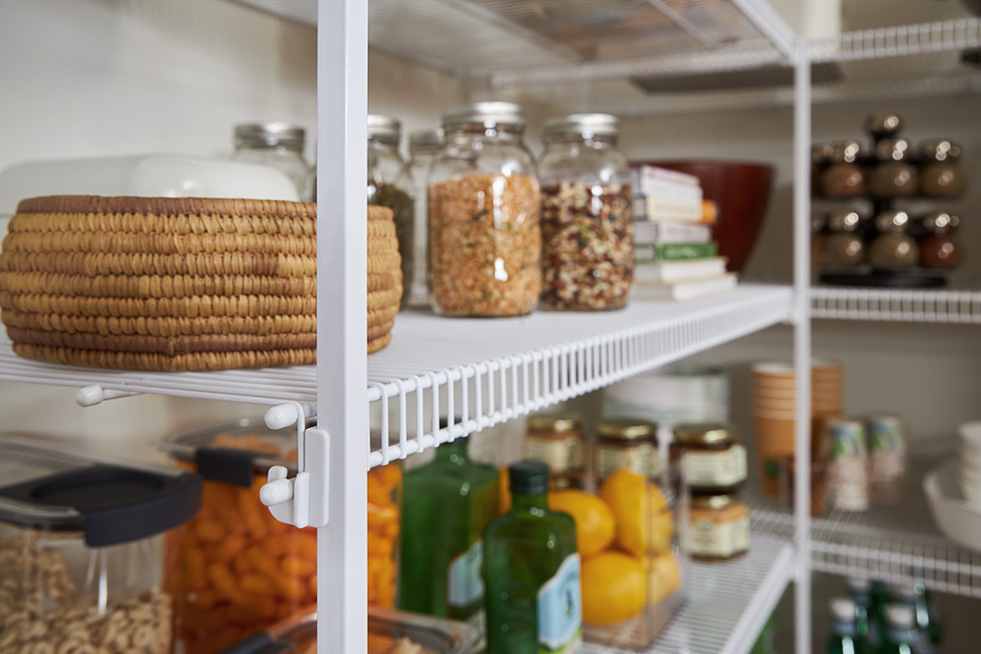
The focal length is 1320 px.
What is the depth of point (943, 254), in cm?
156.6
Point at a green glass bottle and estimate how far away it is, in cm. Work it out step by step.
Pixel: (446, 533)
Endpoints: (440, 616), (458, 438)
Size in pixels = sqrt((458 - 440)**2 + (616 - 438)**2) = 179 px
True size ~ 16.4 cm
Depth = focal length * true size / size in pixels = 1320 * 16.4 / 179 = 120.9 cm
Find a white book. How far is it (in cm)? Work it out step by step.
Pixel: (684, 288)
Endpoints: (630, 294), (735, 283)
Size in pixels = sqrt((735 - 630)**2 + (294 - 283)**2) = 106 px
True size ~ 10.6 cm
Depth = focal length * true size / size in pixels = 1320 * 10.6 / 106 = 132.0 cm
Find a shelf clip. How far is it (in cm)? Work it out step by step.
Pixel: (302, 487)
Endpoints: (286, 523), (323, 429)
Size in pixels = sqrt((323 - 286)**2 + (523 - 429)**2) = 101 px
True size ~ 5.8 cm
Depth = focal length * true size / size in pixels = 1320 * 5.8 / 101 = 75.8 cm
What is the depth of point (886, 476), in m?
1.660
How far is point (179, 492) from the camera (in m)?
0.956
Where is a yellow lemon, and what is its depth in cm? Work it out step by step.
Pixel: (638, 512)
Endpoints: (616, 471), (659, 552)
Size in pixels = sqrt((659 - 616)**2 + (552 - 471)**2) = 92 px
True size ~ 8.8 cm
Depth = focal length * true size / size in pixels = 1320 * 8.8 / 92 = 126.3 cm
